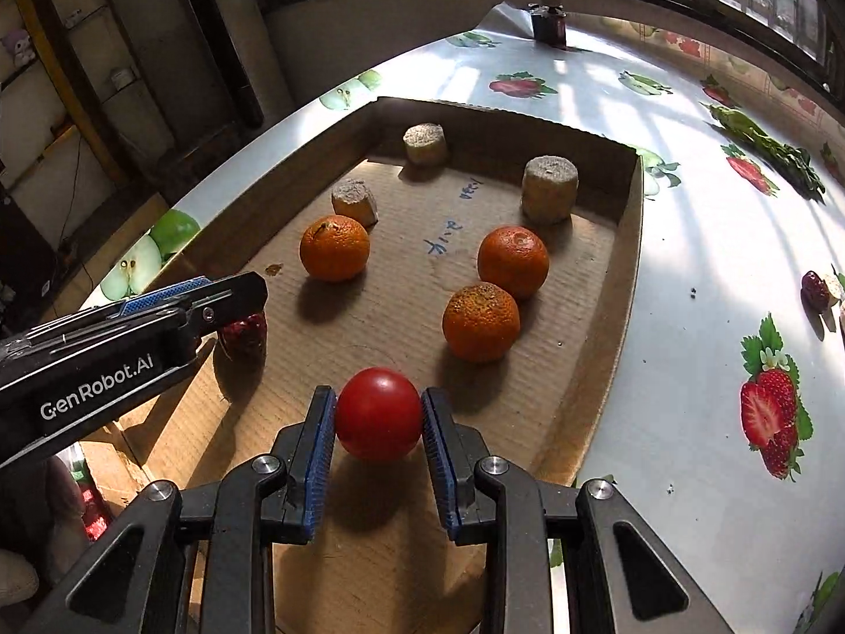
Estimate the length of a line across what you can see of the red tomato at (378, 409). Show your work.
Actual span ≈ 3.0 cm
Edge pixels: (378, 367), (378, 461)
Apparent span = 461 - 367 = 94 px
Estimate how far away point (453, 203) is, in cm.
20.4
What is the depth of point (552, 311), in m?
0.150
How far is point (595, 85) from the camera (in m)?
0.294
